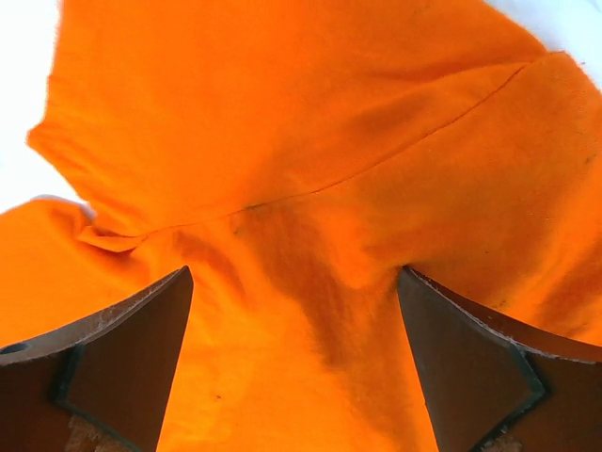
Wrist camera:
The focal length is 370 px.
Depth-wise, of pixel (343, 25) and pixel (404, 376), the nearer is pixel (343, 25).
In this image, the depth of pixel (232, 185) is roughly 162 mm.
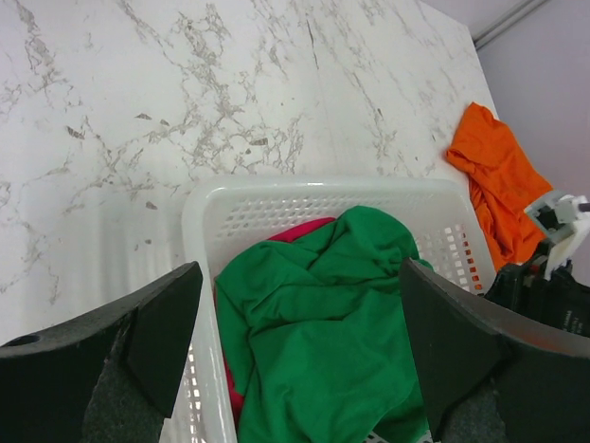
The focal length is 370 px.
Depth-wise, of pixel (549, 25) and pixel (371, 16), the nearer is pixel (371, 16).
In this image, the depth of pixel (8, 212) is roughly 280 mm.
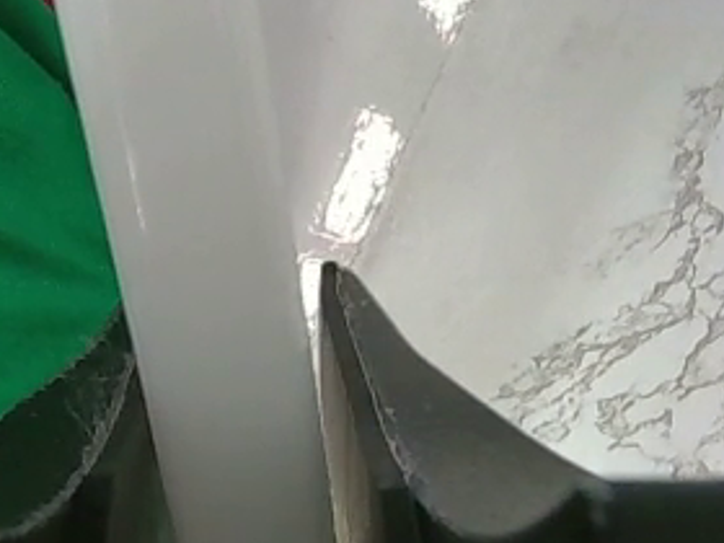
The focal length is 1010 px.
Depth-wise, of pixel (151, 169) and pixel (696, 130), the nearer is pixel (151, 169).
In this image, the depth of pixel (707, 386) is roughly 270 mm.
